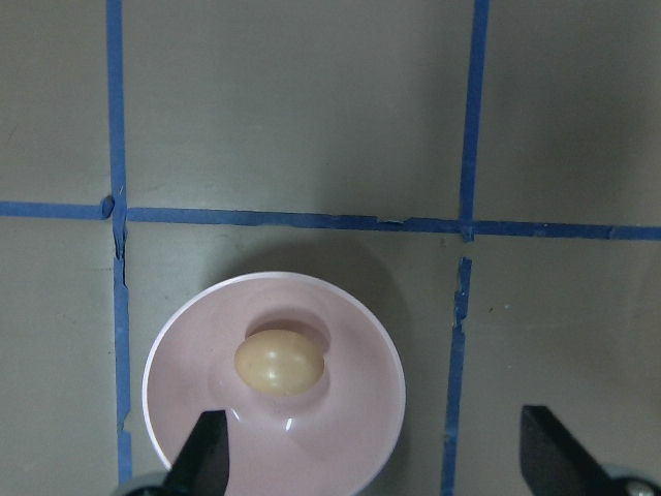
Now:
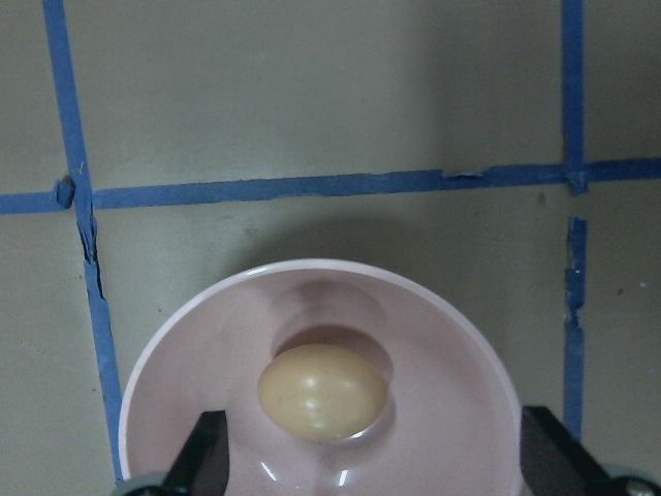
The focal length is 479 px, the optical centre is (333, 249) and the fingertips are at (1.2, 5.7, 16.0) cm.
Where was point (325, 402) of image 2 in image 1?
[281, 369]
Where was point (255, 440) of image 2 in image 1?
[229, 392]
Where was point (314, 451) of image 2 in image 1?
[270, 403]
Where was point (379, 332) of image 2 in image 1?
[323, 324]
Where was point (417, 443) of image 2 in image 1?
[341, 404]
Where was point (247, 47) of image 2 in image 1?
[250, 118]
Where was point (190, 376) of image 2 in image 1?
[189, 345]
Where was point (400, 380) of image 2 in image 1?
[334, 360]
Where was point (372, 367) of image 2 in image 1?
[316, 348]
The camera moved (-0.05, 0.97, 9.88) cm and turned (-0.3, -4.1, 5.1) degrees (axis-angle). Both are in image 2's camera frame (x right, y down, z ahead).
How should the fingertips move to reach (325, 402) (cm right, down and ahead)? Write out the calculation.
In image 1: (281, 369)
Lens distortion: small
With the camera's turn undone = (281, 369) rotated by (0.3, 4.1, -5.1) degrees = (326, 368)
Disparity in y = 368 − 402 = -34 px
Pixels from centre = 368 − 249 = 119 px
Depth = (focal length × move down − pixels from centre × move ahead) ÷ disparity = (479 × 0.97 − 119 × 9.88) ÷ (-34) = (464.63 − 1175.72) ÷ (-34) = -711.09 ÷ (-34) = 20.9 cm
Right of the camera = (x − centre x) × depth ÷ focal length = (325 − 333) × 20.9 ÷ 479 = -0.3 cm
Down from the camera = (y − centre y) × depth ÷ focal length = (402 − 249) × 20.9 ÷ 479 = 6.7 cm
Offset = (right, down, depth) − fingertips = (-0.3, 6.7, 20.9) − (1.2, 5.7, 16.0) = (-1.5, 1.0, 4.9) cm
Between the fingers? no
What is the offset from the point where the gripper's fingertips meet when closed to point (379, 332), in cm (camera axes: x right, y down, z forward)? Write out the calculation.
In image 1: (323, 324)
Lens distortion: small
With the camera's turn undone = (323, 324) rotated by (0.3, 4.1, -5.1) degrees = (364, 321)
Disparity in x = 364 − 379 = -15 px
Pixels from centre = 364 − 333 = 31 px
Depth = (focal length × move right − pixels from centre × move ahead) ÷ disparity = (479 × (-0.05) − 31 × 9.88) ÷ (-15) = (-23.95 − 306.28) ÷ (-15) = -330.23 ÷ (-15) = 22.0 cm
Right of the camera = (x − centre x) × depth ÷ focal length = (379 − 333) × 22.0 ÷ 479 = 2.1 cm
Down from the camera = (y − centre y) × depth ÷ focal length = (332 − 249) × 22.0 ÷ 479 = 3.8 cm
Offset = (right, down, depth) − fingertips = (2.1, 3.8, 22.0) − (1.2, 5.7, 16.0) = (0.9, -1.9, 6.0) cm
Between the fingers? no
